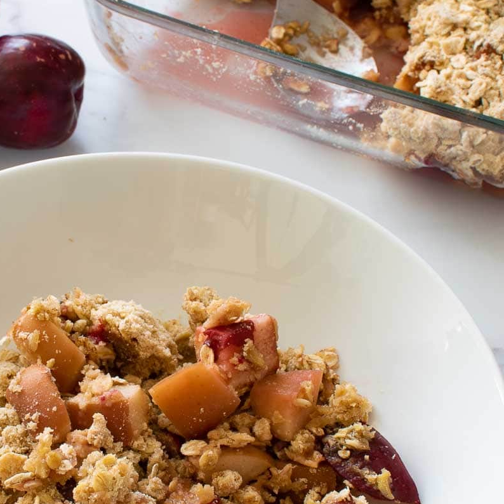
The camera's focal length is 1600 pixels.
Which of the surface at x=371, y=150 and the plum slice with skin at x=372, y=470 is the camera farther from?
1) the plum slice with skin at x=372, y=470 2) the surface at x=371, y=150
2
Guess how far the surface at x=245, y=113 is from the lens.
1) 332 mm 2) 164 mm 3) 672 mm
3
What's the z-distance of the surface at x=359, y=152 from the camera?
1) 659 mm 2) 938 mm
1
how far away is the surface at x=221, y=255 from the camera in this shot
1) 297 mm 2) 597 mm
2
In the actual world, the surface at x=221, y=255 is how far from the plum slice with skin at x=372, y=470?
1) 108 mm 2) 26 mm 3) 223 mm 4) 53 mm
1
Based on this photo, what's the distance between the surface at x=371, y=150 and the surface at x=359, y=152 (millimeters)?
8 mm
